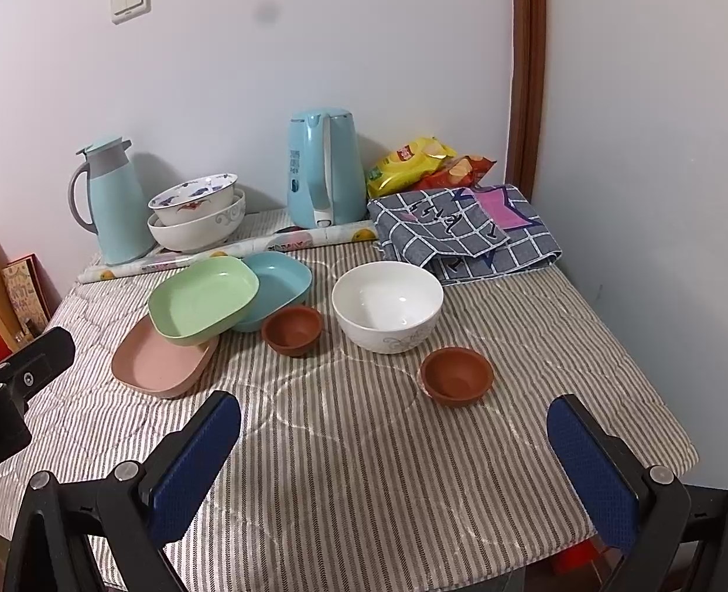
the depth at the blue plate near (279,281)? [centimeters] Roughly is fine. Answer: Approximately 52 cm.
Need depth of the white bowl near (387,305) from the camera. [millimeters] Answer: Roughly 437 mm.
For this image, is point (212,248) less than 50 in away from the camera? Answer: yes
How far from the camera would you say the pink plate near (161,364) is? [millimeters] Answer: Looks like 400 mm.
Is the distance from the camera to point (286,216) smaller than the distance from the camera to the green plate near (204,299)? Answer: no
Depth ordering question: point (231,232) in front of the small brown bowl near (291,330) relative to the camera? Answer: no
